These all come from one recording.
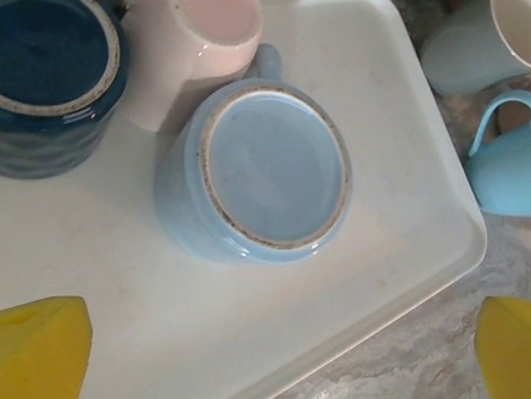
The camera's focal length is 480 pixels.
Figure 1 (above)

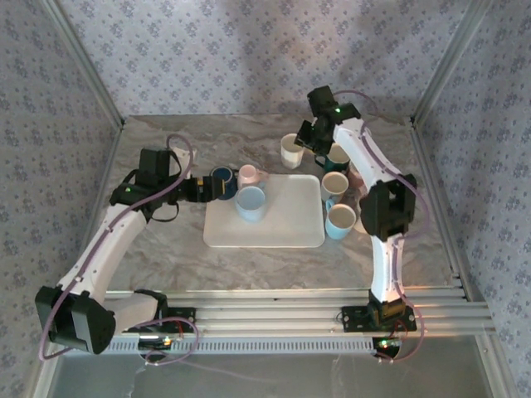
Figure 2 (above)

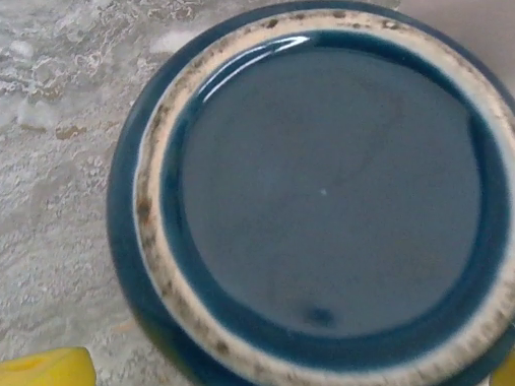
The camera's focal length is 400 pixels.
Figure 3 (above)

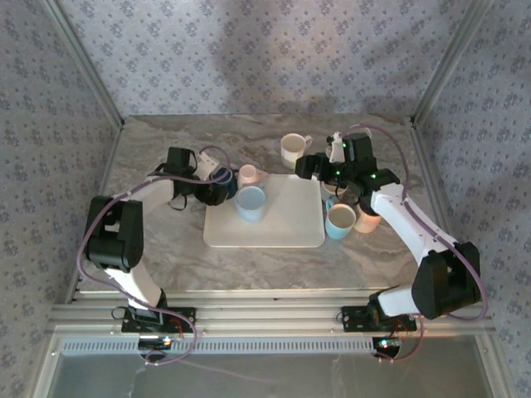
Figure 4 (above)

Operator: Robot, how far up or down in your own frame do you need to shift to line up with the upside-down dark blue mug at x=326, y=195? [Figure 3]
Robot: 1.8 in up
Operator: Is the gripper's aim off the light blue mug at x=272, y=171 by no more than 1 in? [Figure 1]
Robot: Nope
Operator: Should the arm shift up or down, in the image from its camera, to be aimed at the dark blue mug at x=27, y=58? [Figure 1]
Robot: Up
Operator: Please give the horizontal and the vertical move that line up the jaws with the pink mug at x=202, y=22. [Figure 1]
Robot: 1.6 in left; 0.9 in up
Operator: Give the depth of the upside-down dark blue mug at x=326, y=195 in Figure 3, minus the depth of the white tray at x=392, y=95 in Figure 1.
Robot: -14.3 in
